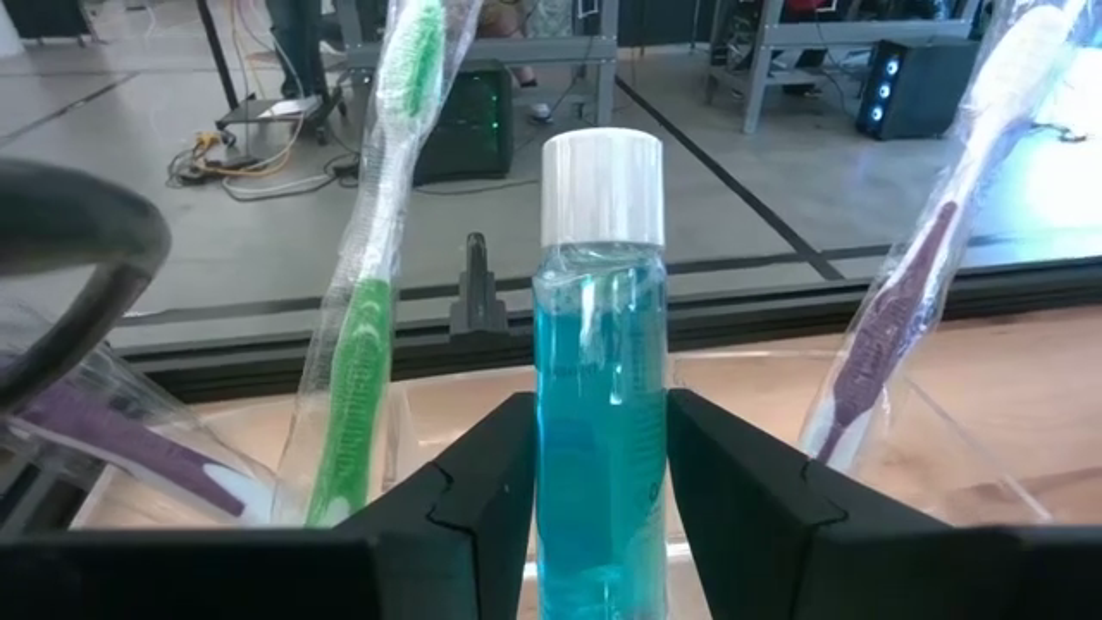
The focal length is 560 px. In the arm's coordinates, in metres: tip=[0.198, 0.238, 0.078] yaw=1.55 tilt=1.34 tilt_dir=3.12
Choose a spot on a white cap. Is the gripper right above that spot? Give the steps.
White cap: pixel (603, 162)
Spot straight below the gripper: (606, 412)
Gap right in the image ~ -0.003 m
Gap up in the image ~ 0.013 m
Image right, in the arm's axes = (cos(yaw), sin(yaw)) = (cos(1.55), sin(1.55)) = (0.021, 1.000)
Image up, in the arm's axes = (-sin(yaw), cos(yaw)) = (-1.000, 0.021)
Move = gap right * image right + gap up * image up = -0.003 * (0.021, 1.000) + 0.013 * (-1.000, 0.021) = (-0.013, -0.003) m
Target = tip + move = (0.198, 0.238) + (-0.013, -0.003) = (0.185, 0.235) m
Distance to move = sqrt((-0.013)**2 + (-0.003)**2) = 0.013 m
Lined up (within 0.02 m)? 0.013 < 0.02, so yes
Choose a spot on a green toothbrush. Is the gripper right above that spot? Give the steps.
Green toothbrush: pixel (410, 69)
Spot straight below the gripper: (606, 412)
Gap right in the image ~ -0.043 m
Gap up in the image ~ 0.049 m
Image right, in the arm's axes = (cos(yaw), sin(yaw)) = (cos(1.55), sin(1.55)) = (0.021, 1.000)
Image up, in the arm's axes = (-sin(yaw), cos(yaw)) = (-1.000, 0.021)
Move = gap right * image right + gap up * image up = -0.043 * (0.021, 1.000) + 0.049 * (-1.000, 0.021) = (-0.050, -0.042) m
Target = tip + move = (0.198, 0.238) + (-0.050, -0.042) = (0.148, 0.196) m
Distance to move = sqrt((-0.050)**2 + (-0.042)**2) = 0.065 m
Lined up (within 0.02 m)? 0.065 >= 0.02, so no
